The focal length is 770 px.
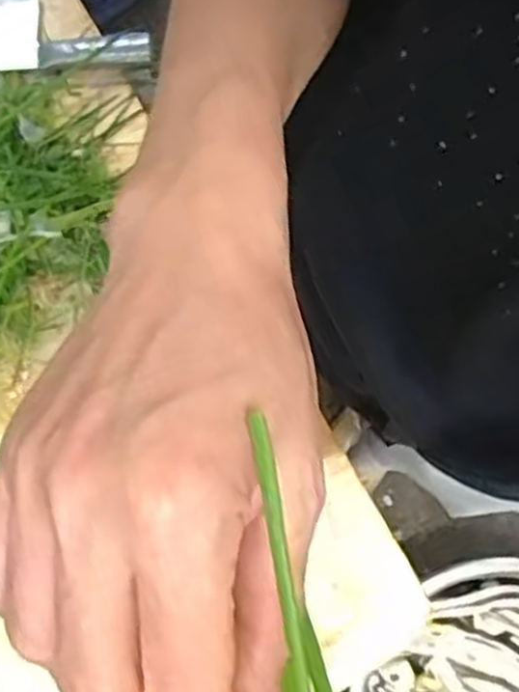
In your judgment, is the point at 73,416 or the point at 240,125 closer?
the point at 73,416

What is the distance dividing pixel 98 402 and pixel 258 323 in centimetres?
4.7

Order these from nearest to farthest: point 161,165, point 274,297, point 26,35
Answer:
point 274,297 < point 161,165 < point 26,35

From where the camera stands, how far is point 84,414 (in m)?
0.198

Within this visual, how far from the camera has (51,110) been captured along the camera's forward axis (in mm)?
699

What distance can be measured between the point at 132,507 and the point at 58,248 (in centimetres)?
49.8

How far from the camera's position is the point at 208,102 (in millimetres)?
248

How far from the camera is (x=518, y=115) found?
0.278m

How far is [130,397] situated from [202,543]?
3.9cm

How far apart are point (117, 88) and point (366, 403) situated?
389 millimetres

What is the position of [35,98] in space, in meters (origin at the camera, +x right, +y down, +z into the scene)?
(-0.212, -0.232, 0.692)

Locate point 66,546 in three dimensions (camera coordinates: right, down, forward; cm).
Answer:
(-4.6, 4.7, 19.1)

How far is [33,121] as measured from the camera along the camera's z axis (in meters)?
0.685

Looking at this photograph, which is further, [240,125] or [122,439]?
[240,125]

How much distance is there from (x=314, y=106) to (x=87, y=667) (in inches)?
9.61

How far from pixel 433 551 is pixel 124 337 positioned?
1256 millimetres

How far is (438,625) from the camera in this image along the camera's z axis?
1.281 metres

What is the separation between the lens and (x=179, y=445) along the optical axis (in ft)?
0.611

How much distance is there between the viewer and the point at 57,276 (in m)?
0.642

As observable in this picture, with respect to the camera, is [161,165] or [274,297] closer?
[274,297]

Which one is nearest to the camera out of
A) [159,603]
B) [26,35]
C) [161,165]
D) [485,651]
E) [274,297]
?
[159,603]

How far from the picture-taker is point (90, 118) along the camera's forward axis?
70.9 centimetres

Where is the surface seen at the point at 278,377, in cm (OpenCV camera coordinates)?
(0.5, 0.8, 20.7)
